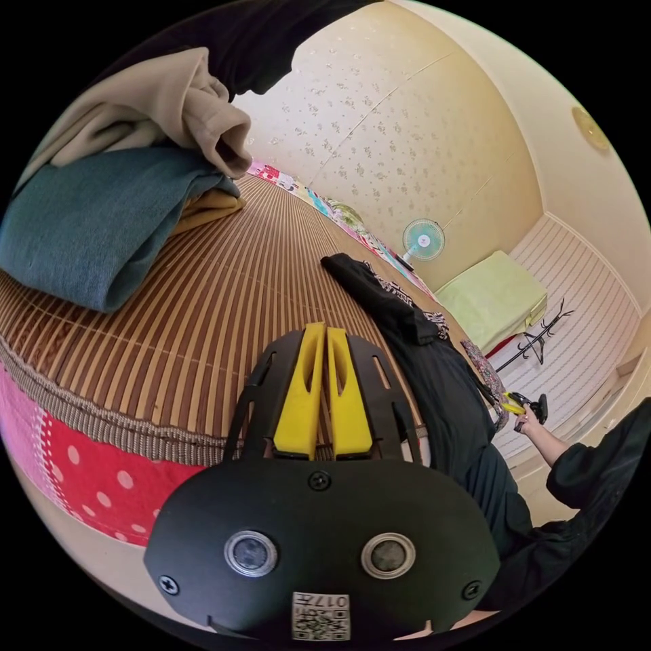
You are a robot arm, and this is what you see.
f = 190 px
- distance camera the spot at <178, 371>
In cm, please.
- 9.5 cm
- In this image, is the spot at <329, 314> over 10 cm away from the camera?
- Yes
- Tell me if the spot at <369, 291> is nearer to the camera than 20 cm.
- No
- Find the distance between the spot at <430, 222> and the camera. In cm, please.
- 141.2 cm
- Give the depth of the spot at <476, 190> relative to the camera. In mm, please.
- 1372 mm
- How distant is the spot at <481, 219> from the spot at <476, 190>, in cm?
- 39.4 cm
